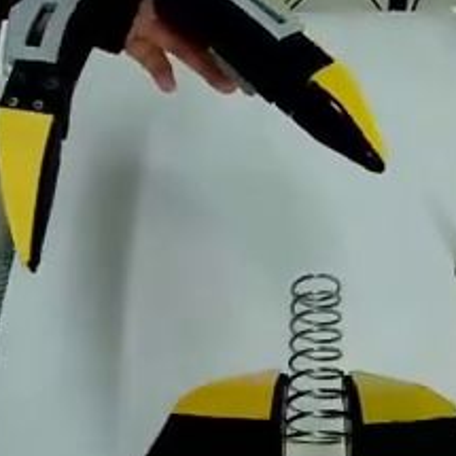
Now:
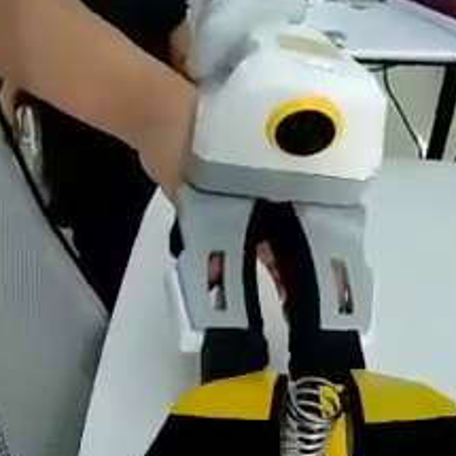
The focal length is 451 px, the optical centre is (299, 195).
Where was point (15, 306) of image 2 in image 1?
out of view
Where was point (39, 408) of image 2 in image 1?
out of view
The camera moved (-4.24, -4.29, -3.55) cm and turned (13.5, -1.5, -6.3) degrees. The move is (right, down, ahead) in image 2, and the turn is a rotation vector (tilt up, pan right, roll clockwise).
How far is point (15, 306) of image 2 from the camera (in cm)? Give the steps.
In image 1: out of view, so can't triangulate
Depth by eye ≈ 22.6 cm
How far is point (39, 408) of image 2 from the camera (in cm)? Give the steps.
In image 1: out of view, so can't triangulate
Depth by eye ≈ 21.7 cm
